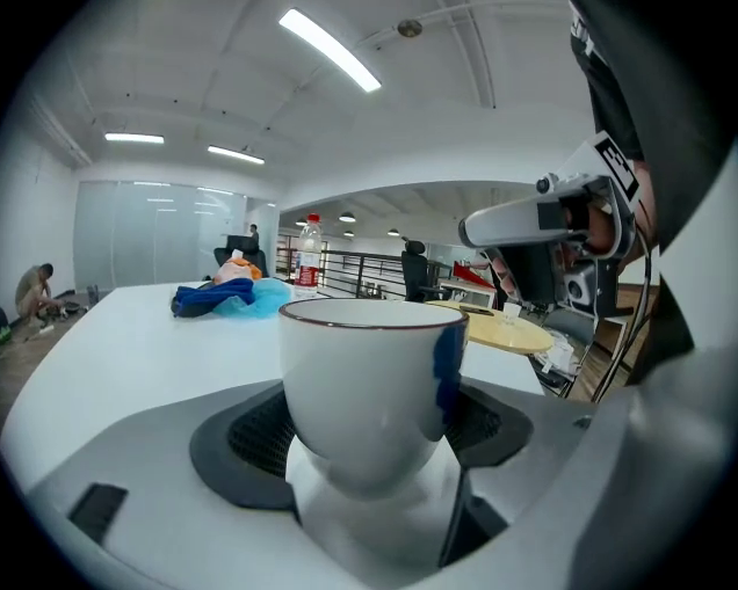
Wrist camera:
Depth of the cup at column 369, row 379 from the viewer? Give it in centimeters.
5cm
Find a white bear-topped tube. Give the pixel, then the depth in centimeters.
I can't find the white bear-topped tube in this picture.
